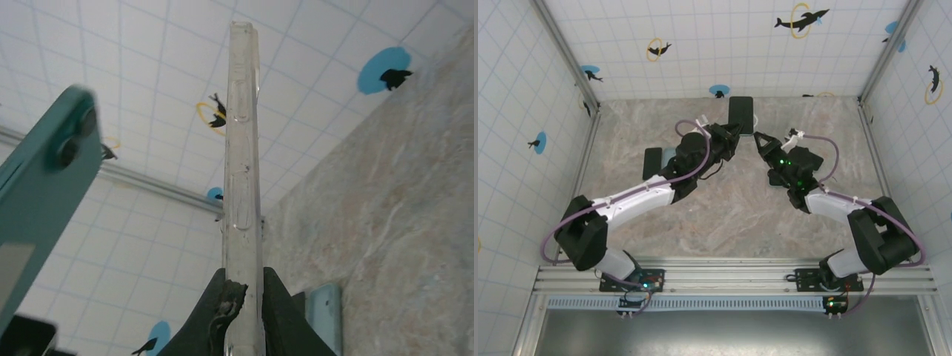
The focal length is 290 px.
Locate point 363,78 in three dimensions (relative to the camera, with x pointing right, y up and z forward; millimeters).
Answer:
(200, 161, 464)

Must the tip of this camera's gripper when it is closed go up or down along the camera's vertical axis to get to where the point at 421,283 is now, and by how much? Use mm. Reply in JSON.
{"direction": "down", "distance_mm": 71}

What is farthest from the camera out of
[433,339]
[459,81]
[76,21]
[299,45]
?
[76,21]

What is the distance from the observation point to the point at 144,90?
57.8 cm

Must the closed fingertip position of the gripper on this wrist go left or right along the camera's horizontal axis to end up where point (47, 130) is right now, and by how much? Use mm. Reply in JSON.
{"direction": "left", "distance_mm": 77}

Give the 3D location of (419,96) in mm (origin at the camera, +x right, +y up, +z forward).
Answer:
(244, 111, 392)

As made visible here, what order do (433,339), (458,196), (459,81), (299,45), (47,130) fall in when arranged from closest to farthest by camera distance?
(47,130), (433,339), (458,196), (459,81), (299,45)

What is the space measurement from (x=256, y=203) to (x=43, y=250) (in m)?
0.11

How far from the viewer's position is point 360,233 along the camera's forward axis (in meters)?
0.41

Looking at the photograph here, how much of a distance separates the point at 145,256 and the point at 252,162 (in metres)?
0.74

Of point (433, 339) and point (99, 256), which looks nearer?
point (433, 339)

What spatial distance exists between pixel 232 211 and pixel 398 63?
0.46m

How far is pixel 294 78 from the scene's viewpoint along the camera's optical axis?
492 millimetres

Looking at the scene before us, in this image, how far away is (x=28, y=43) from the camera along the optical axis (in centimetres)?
53.5

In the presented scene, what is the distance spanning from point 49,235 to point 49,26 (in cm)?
51.8

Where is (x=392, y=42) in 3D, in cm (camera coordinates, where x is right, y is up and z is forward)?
(21.9, 19.4, 41.0)

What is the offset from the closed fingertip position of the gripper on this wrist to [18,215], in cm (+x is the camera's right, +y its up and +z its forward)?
(-8.5, 2.1, 1.3)

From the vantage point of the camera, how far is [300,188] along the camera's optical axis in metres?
0.68

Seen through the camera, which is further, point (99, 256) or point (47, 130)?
point (99, 256)

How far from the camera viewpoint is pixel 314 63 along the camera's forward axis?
1.513ft

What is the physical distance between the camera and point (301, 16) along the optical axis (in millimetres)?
407

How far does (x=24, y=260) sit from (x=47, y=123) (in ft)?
0.20

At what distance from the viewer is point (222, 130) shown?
631mm

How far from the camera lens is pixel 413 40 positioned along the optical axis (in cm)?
40.2

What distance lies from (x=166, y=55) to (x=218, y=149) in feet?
0.81

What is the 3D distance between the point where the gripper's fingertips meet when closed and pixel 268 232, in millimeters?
700

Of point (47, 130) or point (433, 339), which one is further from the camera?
point (433, 339)
